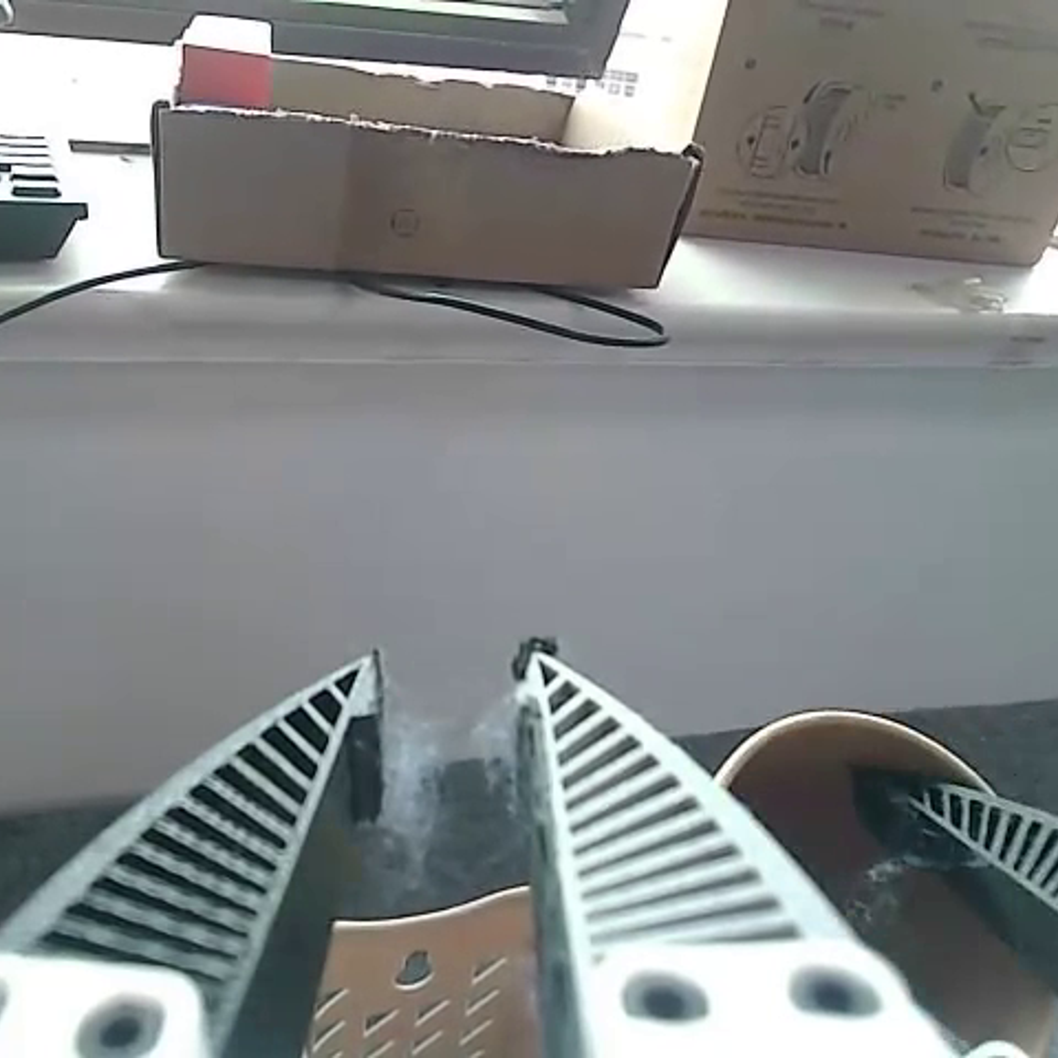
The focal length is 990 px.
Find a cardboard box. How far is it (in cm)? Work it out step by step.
Pixel: (397, 175)
Edge pixels: (155, 155), (692, 189)
Size in the image = sqrt((692 - 155)**2 + (189 - 155)**2) = 538 px
True size ~ 18.1 cm
Distance = focal length * true size / size in the image = 990 * 18.1 / 538 = 33.3 cm
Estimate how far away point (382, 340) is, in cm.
36.3
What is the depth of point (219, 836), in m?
0.101
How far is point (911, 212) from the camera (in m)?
0.444
